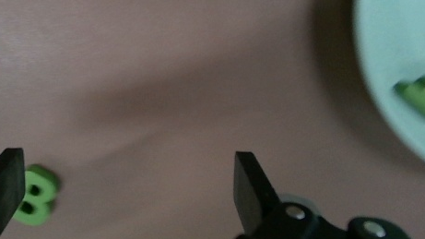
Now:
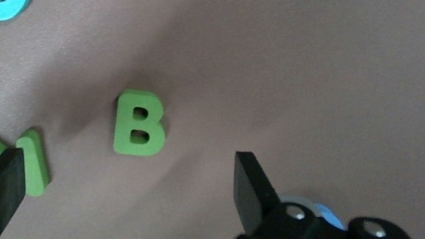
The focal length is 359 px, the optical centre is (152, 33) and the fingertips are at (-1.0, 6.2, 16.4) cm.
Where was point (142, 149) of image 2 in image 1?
[29, 219]
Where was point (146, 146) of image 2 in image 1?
[33, 216]
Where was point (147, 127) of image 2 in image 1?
[37, 202]
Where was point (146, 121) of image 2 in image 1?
[38, 197]
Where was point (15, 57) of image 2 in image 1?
out of view
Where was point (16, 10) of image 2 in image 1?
out of view
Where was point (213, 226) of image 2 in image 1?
out of view
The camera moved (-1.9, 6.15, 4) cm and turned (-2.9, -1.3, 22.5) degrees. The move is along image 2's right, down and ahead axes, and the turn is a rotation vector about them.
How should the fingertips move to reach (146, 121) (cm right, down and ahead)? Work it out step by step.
Same point in image 1: (38, 197)
Lens distortion: small
Corrected for the turn = (38, 197) rotated by (2.9, 1.3, -22.5) degrees = (115, 204)
Parallax in y = 204 − 121 = 83 px
Pixels from centre = 204 − 33 = 171 px
Depth = (focal length × move down − pixels from centre × move ahead) ÷ parallax = (359 × 6.15 − 171 × 4) ÷ 83 = (2207.85 − 684) ÷ 83 = 1523.85 ÷ 83 = 18.4 cm
Right of the camera = (x − centre x) × depth ÷ focal length = (146 − 152) × 18.4 ÷ 359 = -0.3 cm
Down from the camera = (y − centre y) × depth ÷ focal length = (121 − 33) × 18.4 ÷ 359 = 4.5 cm
From the fingertips = (right, down, depth) − fingertips = (-0.3, 4.5, 18.4) − (-1.0, 6.2, 16.4) = (0.7, -1.7, 2.0) cm
Is that point where the fingertips would close? no
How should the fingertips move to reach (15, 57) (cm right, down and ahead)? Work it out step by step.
Same point in image 1: out of view, so can't triangulate
Estimated depth ≈ 17.6 cm
Right of the camera = (x − centre x) × depth ÷ focal length = (15 − 152) × 17.6 ÷ 359 = -6.7 cm
Down from the camera = (y − centre y) × depth ÷ focal length = (57 − 33) × 17.6 ÷ 359 = 1.2 cm
From the fingertips = (right, down, depth) − fingertips = (-6.7, 1.2, 17.6) − (-1.0, 6.2, 16.4) = (-5.7, -5.0, 1.2) cm
Is that point where the fingertips would close? no
